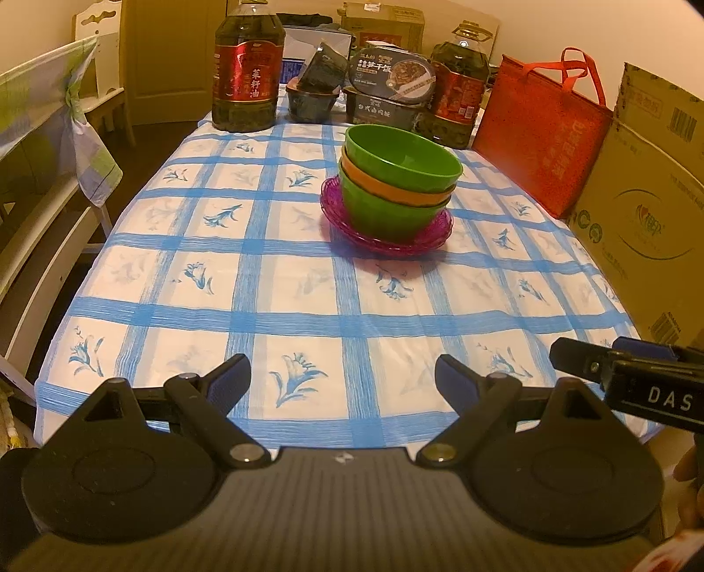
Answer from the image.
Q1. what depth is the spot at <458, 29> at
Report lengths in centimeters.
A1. About 59.2 centimeters.

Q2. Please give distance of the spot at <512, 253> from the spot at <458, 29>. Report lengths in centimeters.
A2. About 57.5 centimeters.

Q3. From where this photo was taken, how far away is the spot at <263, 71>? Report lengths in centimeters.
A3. About 58.4 centimeters.

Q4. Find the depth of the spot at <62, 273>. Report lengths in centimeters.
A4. About 62.5 centimeters.

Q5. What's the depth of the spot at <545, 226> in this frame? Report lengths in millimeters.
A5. About 567 millimeters.

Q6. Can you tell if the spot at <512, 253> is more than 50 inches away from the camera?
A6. No.

